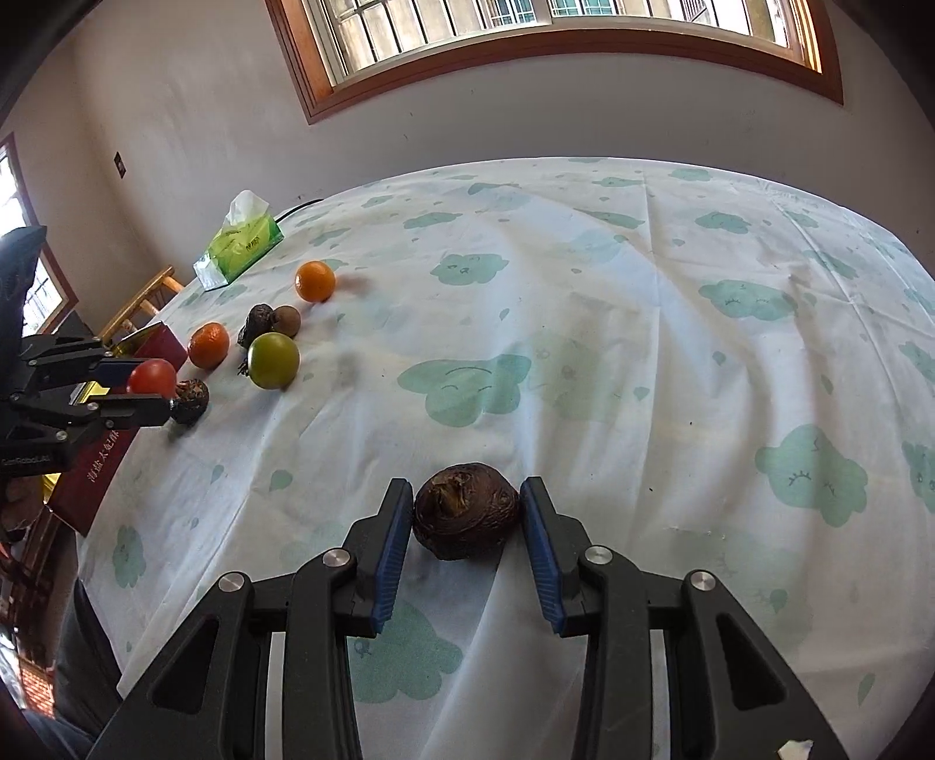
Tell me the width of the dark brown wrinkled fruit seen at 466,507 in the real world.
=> 0.034 metres
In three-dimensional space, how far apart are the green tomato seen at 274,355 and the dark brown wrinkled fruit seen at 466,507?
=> 0.156 metres
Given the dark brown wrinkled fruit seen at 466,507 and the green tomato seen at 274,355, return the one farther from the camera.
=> the green tomato
